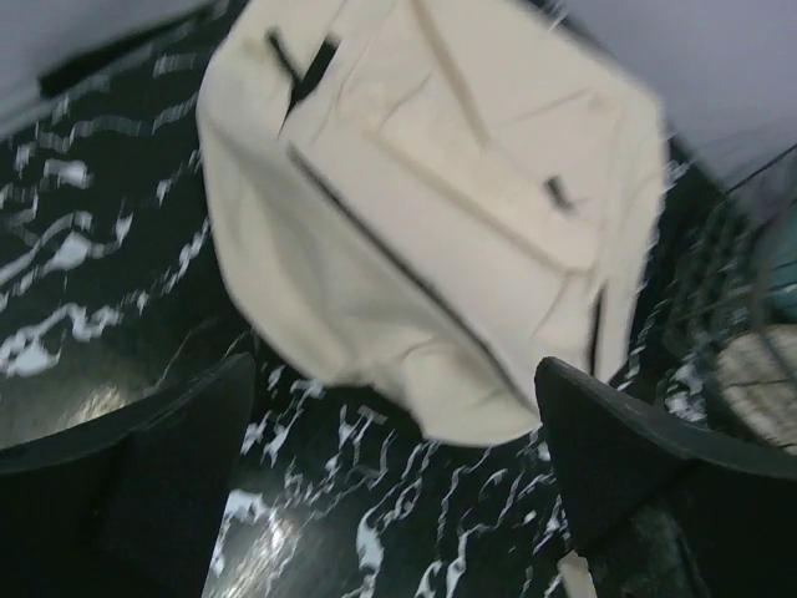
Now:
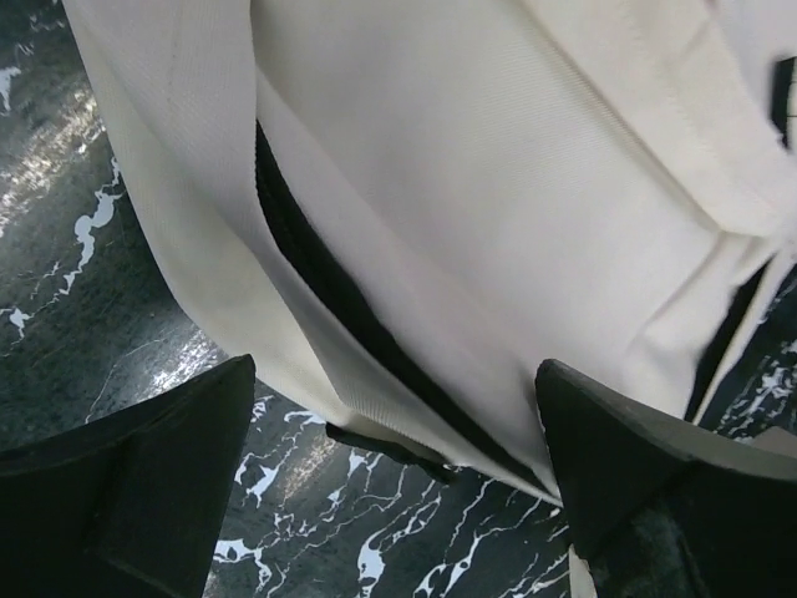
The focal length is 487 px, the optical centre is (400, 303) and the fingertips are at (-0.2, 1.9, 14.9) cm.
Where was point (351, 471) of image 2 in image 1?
[341, 444]
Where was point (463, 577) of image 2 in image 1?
[460, 583]
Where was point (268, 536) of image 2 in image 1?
[280, 497]
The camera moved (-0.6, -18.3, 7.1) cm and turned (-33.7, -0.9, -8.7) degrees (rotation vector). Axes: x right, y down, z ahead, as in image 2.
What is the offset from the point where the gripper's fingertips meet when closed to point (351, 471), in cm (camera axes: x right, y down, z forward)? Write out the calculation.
Match in image 1: (341, 444)
Lens distortion: small
Without the rotation = (341, 444) rotated by (33.7, 0.9, 8.7) degrees = (350, 140)
Shift in y = 140 - 471 = -331 px
Pixels from centre = 140 - 303 = -163 px
Depth = (focal length × move down - pixels from centre × move ahead) / shift = (487 × (-18.3) - (-163) × 7.1) / (-331) = (-8912.1 - (-1157.3)) / (-331) = -7754.8 / (-331) = 23.4 cm
Right of the camera = (x - centre x) × depth / focal length = (351 - 400) × 23.4 / 487 = -2.4 cm
Down from the camera = (y - centre y) × depth / focal length = (471 - 303) × 23.4 / 487 = 8.1 cm
Offset = (right, down, depth) - fingertips = (-2.4, 8.1, 23.4) - (-0.2, 1.9, 14.9) = (-2.2, 6.2, 8.5) cm
Between the fingers? no
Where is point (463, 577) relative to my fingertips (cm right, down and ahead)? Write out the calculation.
Match in image 1: (460, 583)
Lens distortion: small
Without the rotation = (460, 583) rotated by (33.7, 0.9, 8.7) degrees = (442, 277)
Shift in y = 277 - 577 = -300 px
Pixels from centre = 277 - 303 = -26 px
Depth = (focal length × move down - pixels from centre × move ahead) / shift = (487 × (-18.3) - (-26) × 7.1) / (-300) = (-8912.1 - (-184.6)) / (-300) = -8727.5 / (-300) = 29.1 cm
Right of the camera = (x - centre x) × depth / focal length = (463 - 400) × 29.1 / 487 = 3.8 cm
Down from the camera = (y - centre y) × depth / focal length = (577 - 303) × 29.1 / 487 = 16.4 cm
Offset = (right, down, depth) - fingertips = (3.8, 16.4, 29.1) - (-0.2, 1.9, 14.9) = (4.0, 14.5, 14.2) cm
Between the fingers? no
